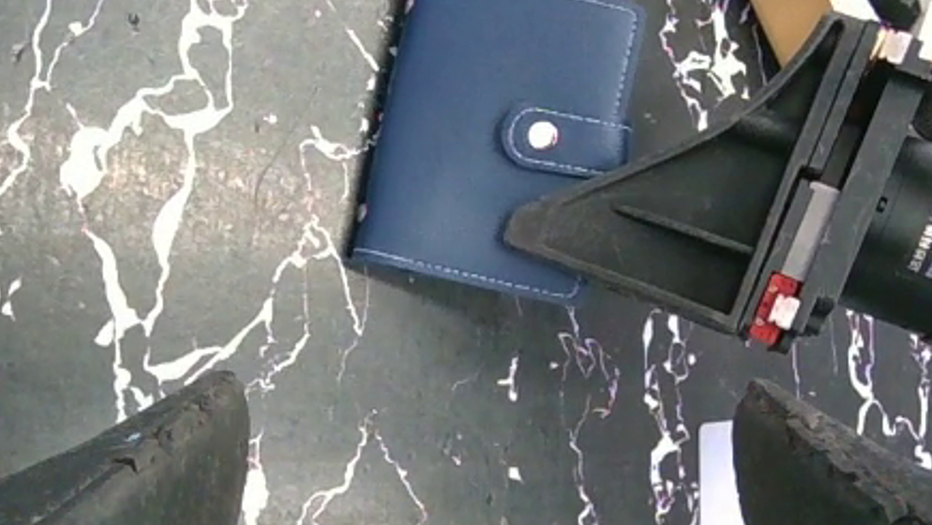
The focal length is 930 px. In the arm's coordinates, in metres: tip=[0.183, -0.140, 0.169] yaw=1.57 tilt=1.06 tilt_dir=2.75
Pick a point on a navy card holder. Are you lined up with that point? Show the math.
Navy card holder: pixel (508, 86)
Spot straight below the gripper: (201, 371)
Offset right in the picture ≈ 0.091 m
Offset up in the picture ≈ 0.094 m
Picture right, in the arm's axes = (cos(yaw), sin(yaw)) = (cos(1.57), sin(1.57)) = (0.001, 1.000)
Picture up, in the arm's axes = (-sin(yaw), cos(yaw)) = (-1.000, 0.001)
Move = offset right × picture right + offset up × picture up = 0.091 × (0.001, 1.000) + 0.094 × (-1.000, 0.001) = (-0.094, 0.091) m
Goal = tip + move = (0.183, -0.140) + (-0.094, 0.091) = (0.089, -0.049) m
Length of the move = √((-0.094)² + 0.091²) = 0.131 m
Lined up (within 0.02 m)? 0.131 ≥ 0.02, so no
